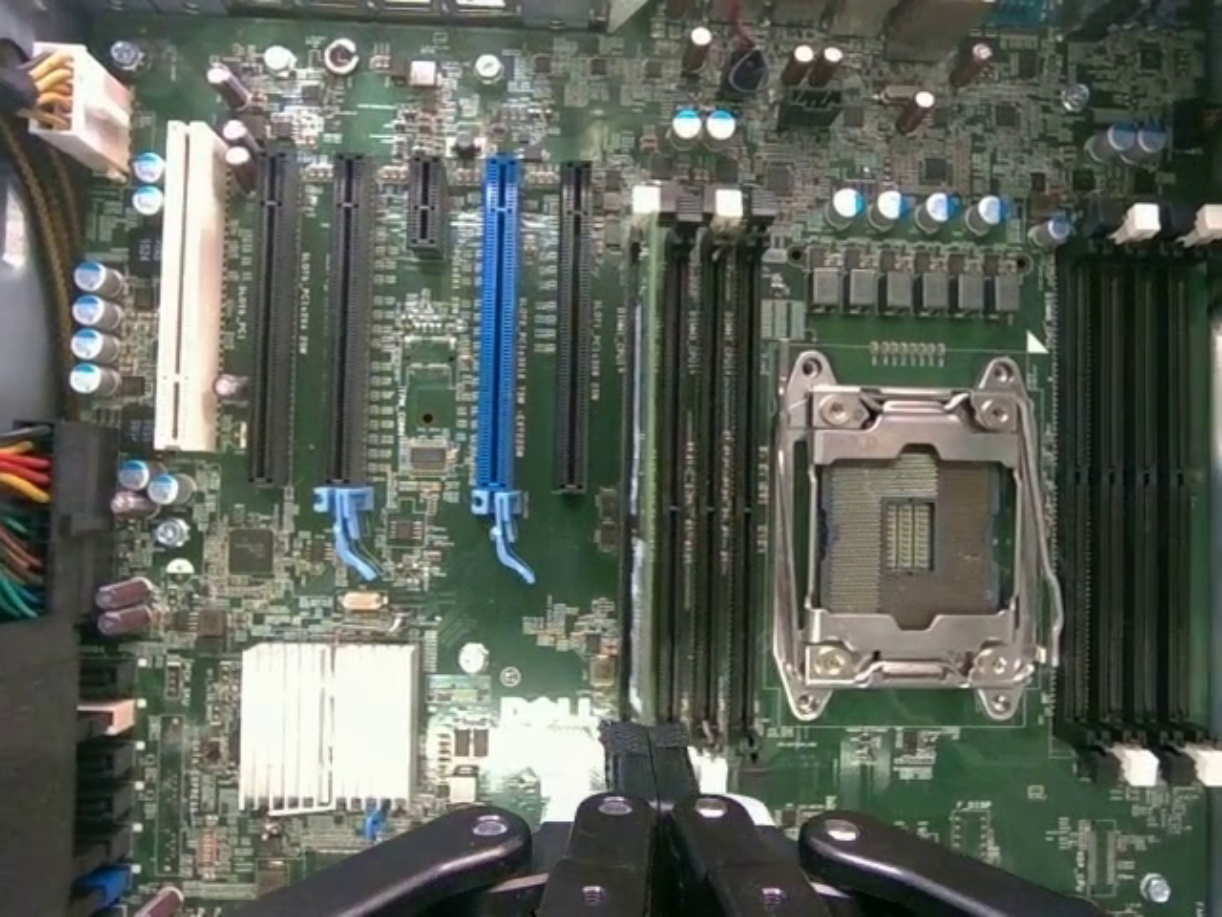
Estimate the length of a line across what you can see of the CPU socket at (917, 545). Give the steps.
Actual size ≈ 8.3 cm
Edges: (917, 388), (917, 686)
Size in the image = 686 - 388 = 298 px
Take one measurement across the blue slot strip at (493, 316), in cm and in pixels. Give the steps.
Actual size ≈ 10.9 cm
Edges: (488, 157), (503, 562)
Size in the image = sqrt((503 - 488)^2 + (562 - 157)^2) = 405 px
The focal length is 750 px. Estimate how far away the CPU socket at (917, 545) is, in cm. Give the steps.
Depth = focal length * actual size / size in the image = 750 * 8.3 / 298 = 20.9 cm
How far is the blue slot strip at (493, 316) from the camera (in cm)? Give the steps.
Depth = focal length * actual size / size in the image = 750 * 10.9 / 405 = 20.2 cm
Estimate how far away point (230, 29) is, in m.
0.210
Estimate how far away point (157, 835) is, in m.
0.203
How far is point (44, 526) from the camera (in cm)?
18.3
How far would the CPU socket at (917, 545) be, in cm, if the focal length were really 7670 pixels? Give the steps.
Depth = focal length * actual size / size in the image = 7670 * 8.3 / 298 = 213.6 cm
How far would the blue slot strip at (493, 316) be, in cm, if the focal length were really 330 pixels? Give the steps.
Depth = focal length * actual size / size in the image = 330 * 10.9 / 405 = 8.9 cm
